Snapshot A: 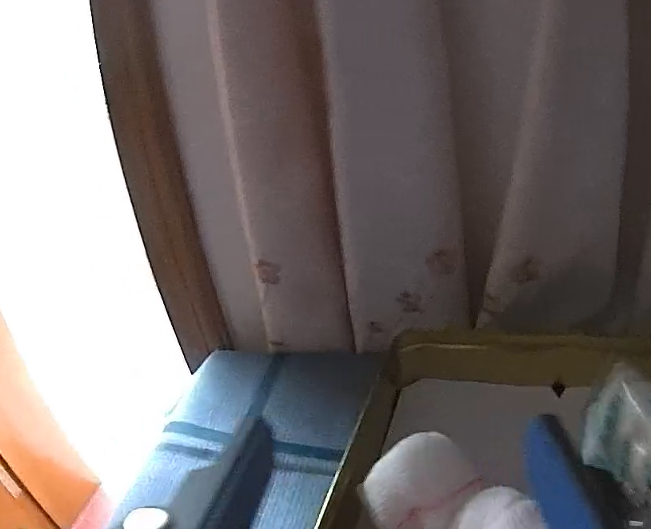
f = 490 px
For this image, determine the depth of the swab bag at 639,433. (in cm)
15.2
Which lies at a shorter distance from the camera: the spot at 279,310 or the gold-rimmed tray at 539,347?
gold-rimmed tray at 539,347
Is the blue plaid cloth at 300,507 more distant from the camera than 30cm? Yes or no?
No
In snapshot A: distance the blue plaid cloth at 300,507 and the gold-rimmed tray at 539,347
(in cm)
16.0
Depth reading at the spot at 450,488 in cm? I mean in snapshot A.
16.8
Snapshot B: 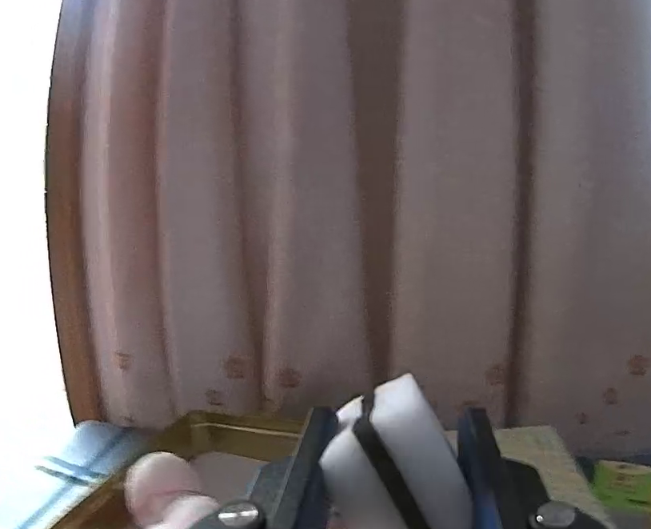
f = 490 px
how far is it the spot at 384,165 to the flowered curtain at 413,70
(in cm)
7.4
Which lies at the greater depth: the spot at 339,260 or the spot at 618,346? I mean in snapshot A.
spot at 339,260
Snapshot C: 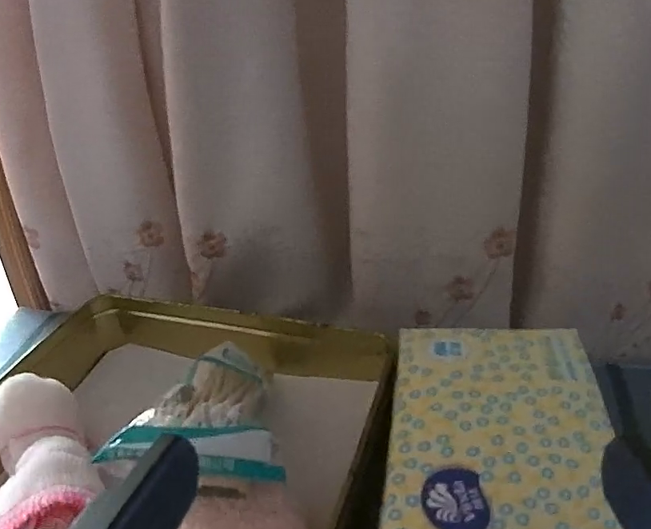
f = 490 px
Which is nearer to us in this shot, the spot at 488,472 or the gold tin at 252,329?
spot at 488,472
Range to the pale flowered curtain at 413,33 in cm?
20.4
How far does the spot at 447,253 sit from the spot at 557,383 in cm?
10.1
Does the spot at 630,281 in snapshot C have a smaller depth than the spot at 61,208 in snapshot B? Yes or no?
Yes
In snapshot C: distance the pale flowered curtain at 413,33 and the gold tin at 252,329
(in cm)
17.3
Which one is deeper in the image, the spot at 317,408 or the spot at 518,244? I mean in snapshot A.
spot at 317,408
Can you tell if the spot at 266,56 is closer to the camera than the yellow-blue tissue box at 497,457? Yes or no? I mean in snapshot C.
No
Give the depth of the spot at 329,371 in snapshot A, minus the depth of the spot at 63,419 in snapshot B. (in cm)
-19.3
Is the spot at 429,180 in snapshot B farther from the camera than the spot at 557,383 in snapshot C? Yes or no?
Yes
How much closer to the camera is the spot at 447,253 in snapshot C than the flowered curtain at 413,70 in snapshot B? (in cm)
6.4
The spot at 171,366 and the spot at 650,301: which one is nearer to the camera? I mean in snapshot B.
spot at 650,301
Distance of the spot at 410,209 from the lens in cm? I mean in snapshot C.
25.4
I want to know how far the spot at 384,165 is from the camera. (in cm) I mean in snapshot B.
35.5
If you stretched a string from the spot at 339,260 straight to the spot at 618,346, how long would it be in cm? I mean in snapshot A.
17.3
